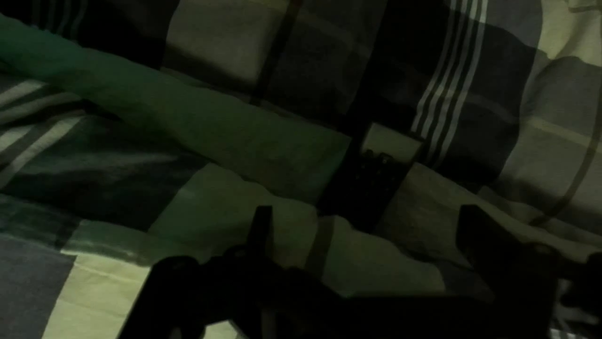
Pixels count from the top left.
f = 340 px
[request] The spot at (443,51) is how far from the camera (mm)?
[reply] 320 millimetres
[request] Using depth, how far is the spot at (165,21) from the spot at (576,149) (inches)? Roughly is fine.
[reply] 15 inches
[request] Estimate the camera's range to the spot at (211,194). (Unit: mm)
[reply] 179 millimetres
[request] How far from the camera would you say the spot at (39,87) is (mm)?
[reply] 173 millimetres
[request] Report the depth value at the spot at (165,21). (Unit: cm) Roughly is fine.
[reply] 27 centimetres
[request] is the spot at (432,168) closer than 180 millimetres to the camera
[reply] no
